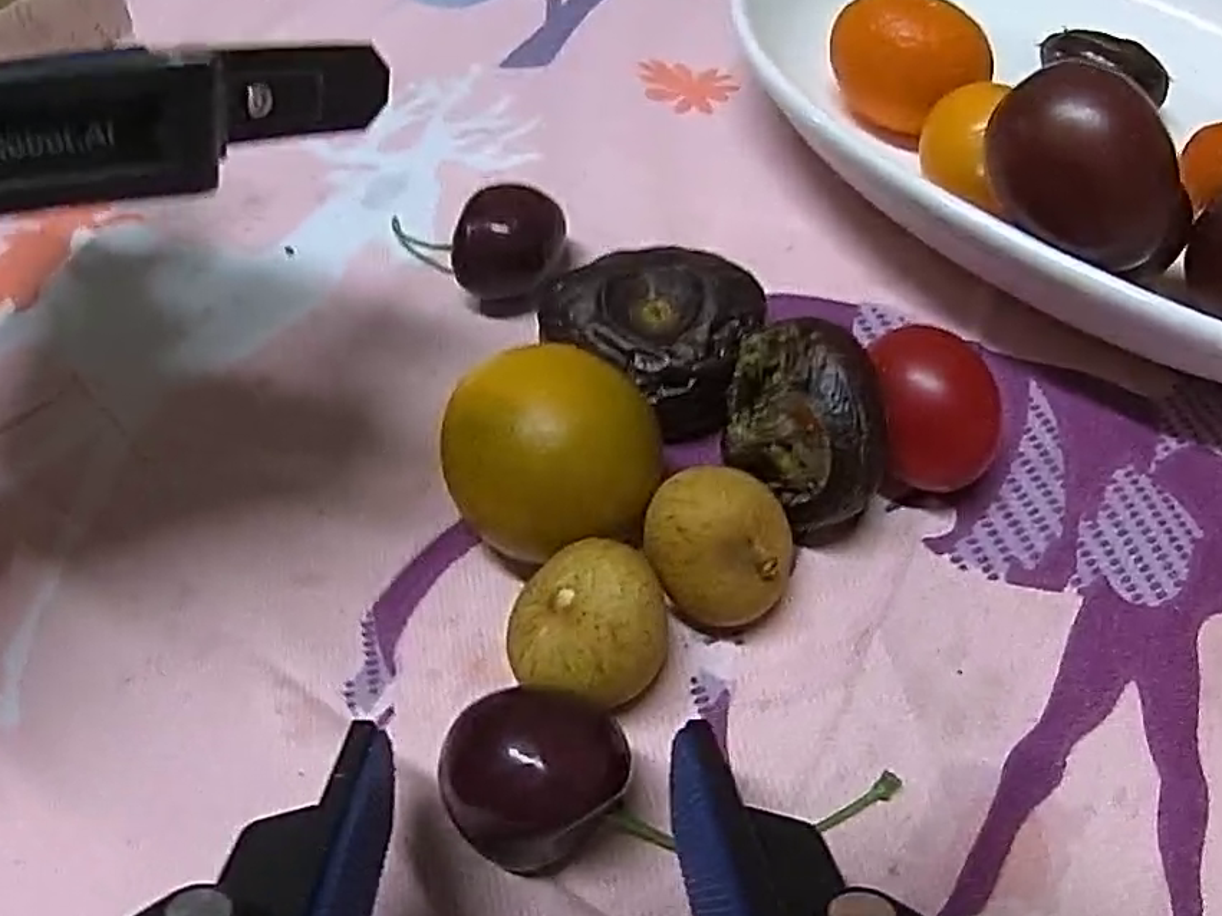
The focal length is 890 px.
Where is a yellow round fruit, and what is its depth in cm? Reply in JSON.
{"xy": [549, 447], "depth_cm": 14.2}
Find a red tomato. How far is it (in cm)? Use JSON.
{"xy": [934, 404], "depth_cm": 14.3}
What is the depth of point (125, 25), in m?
0.302
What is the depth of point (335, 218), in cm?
23.8
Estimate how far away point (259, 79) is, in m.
0.136
